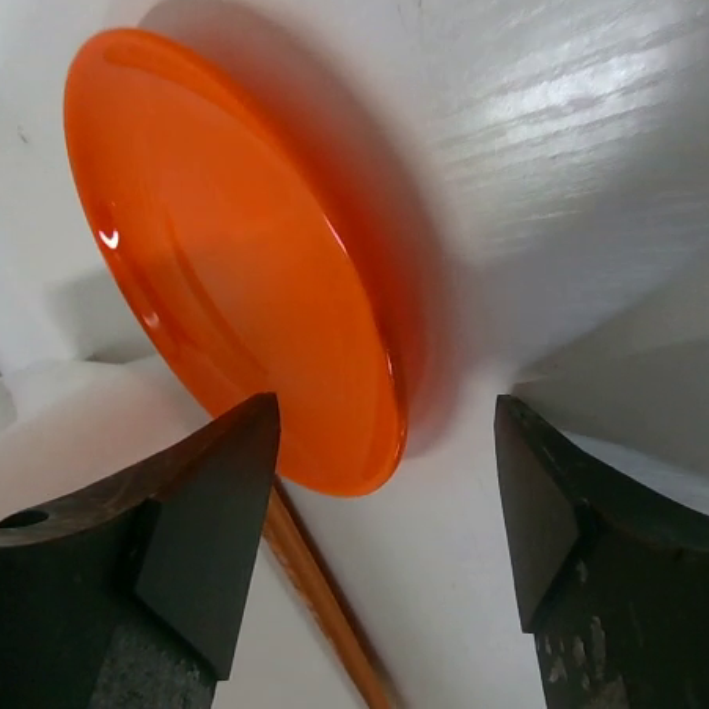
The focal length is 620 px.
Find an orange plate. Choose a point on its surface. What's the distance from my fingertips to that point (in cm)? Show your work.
Where the fingertips would meet: pixel (384, 406), depth ≈ 14.9 cm
Orange plate: pixel (235, 272), depth ≈ 19.1 cm
Forward = object depth − fingertip depth = 19.1 − 14.9 = 4.2 cm
Right of the fingertips ≈ -4.8 cm
Down from the fingertips ≈ -3.6 cm
Distance = √(forward² + right² + down²) = √(4.2² + (-4.8)² + (-3.6)²) = 7.3 cm
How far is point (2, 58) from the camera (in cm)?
24.1
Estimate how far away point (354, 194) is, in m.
0.145
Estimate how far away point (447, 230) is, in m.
0.131
